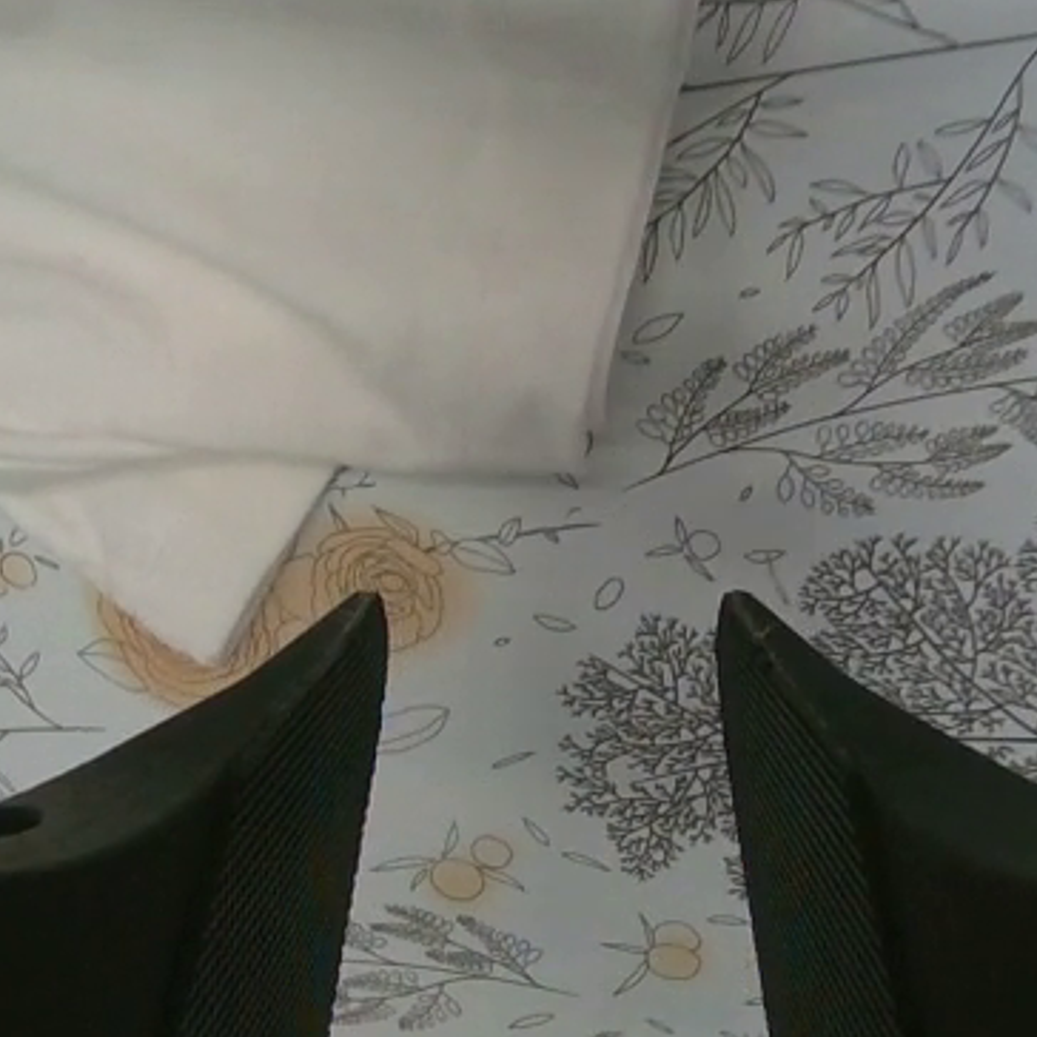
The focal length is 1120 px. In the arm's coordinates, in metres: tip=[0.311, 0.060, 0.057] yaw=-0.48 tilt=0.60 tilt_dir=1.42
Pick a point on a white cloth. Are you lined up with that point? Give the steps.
White cloth: at (149, 149)
Going straight down, the gripper lands at: (617, 493)
Error right in the picture ≈ -0.081 m
Error up in the picture ≈ 0.058 m
Picture right, in the arm's axes = (cos(yaw), sin(yaw)) = (cos(-0.48), sin(-0.48)) = (0.887, -0.462)
Picture up, in the arm's axes = (-sin(yaw), cos(yaw)) = (0.462, 0.887)
Move = error right × picture right + error up × picture up = -0.081 × (0.887, -0.462) + 0.058 × (0.462, 0.887) = (-0.045, 0.089) m
Target = tip + move = (0.311, 0.060) + (-0.045, 0.089) = (0.266, 0.149) m
Length of the move = √((-0.045)² + 0.089²) = 0.100 m
Lined up (within 0.02 m)? 0.100 ≥ 0.02, so no
